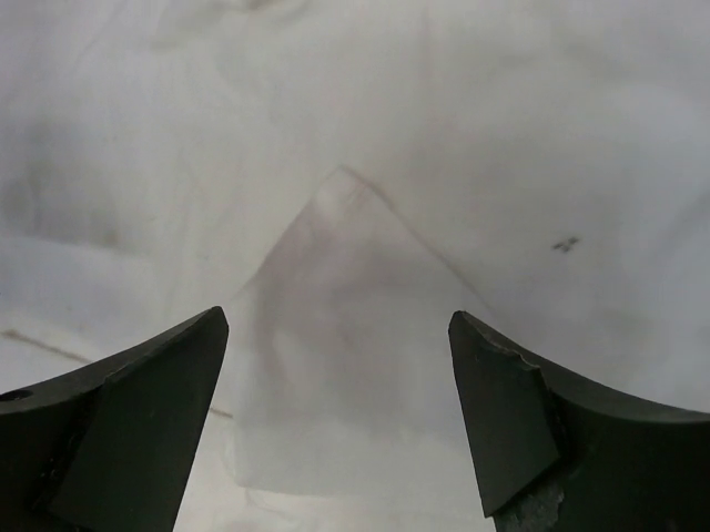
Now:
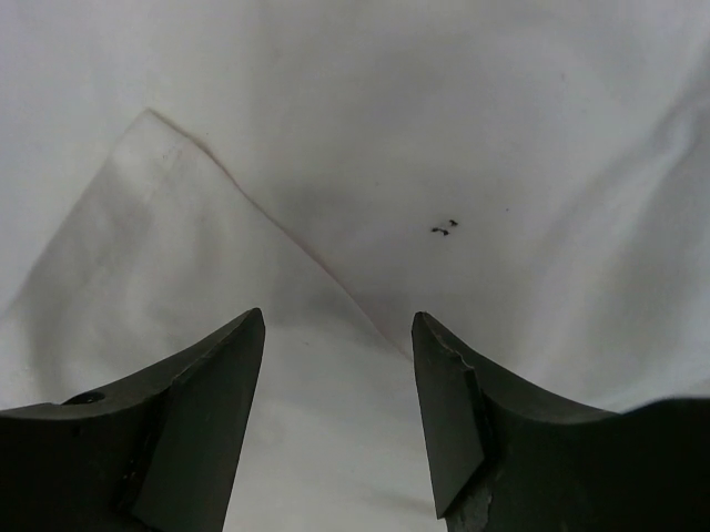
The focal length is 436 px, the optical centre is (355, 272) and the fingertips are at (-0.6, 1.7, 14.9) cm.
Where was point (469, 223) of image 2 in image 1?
[587, 239]
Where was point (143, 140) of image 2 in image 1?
[335, 186]
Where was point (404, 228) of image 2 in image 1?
[530, 246]
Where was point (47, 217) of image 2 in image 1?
[265, 240]
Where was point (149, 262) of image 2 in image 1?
[330, 273]
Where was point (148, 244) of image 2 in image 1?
[330, 259]
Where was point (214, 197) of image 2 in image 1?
[380, 226]
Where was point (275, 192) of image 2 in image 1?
[428, 221]
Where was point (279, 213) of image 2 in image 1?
[429, 237]
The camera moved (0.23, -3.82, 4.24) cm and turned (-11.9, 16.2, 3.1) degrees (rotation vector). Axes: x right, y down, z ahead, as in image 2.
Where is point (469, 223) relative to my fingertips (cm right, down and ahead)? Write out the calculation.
In image 1: (587, 239)
Lens distortion: small
With the camera's turn undone = (587, 239) rotated by (11.9, -16.2, -3.1) degrees = (447, 144)
Parallax in y = 144 − 223 = -79 px
Pixels from centre = 144 − 272 = -128 px
Depth = (focal length × move down − pixels from centre × move ahead) / parallax = (436 × (-3.82) − (-128) × 4.24) / (-79) = (-1665.52 − (-542.72)) / (-79) = -1122.8 / (-79) = 14.2 cm
Right of the camera = (x − centre x) × depth / focal length = (469 − 355) × 14.2 / 436 = 3.7 cm
Down from the camera = (y − centre y) × depth / focal length = (223 − 272) × 14.2 / 436 = -1.6 cm
From the fingertips = (right, down, depth) − fingertips = (3.7, -1.6, 14.2) − (-0.6, 1.7, 14.9) = (4.3, -3.3, -0.7) cm
If I closed now, would that point be between the fingertips? no
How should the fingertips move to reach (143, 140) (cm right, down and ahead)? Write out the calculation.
In image 1: (335, 186)
Lens distortion: small
With the camera's turn undone = (335, 186) rotated by (11.9, -16.2, -3.1) degrees = (192, 82)
Parallax in y = 82 − 140 = -58 px
Pixels from centre = 82 − 272 = -190 px
Depth = (focal length × move down − pixels from centre × move ahead) / parallax = (436 × (-3.82) − (-190) × 4.24) / (-58) = (-1665.52 − (-805.6)) / (-58) = -859.92 / (-58) = 14.8 cm
Right of the camera = (x − centre x) × depth / focal length = (143 − 355) × 14.8 / 436 = -7.2 cm
Down from the camera = (y − centre y) × depth / focal length = (140 − 272) × 14.8 / 436 = -4.5 cm
From the fingertips = (right, down, depth) − fingertips = (-7.2, -4.5, 14.8) − (-0.6, 1.7, 14.9) = (-6.6, -6.2, -0.1) cm
If I closed now, would that point be between the fingertips? no
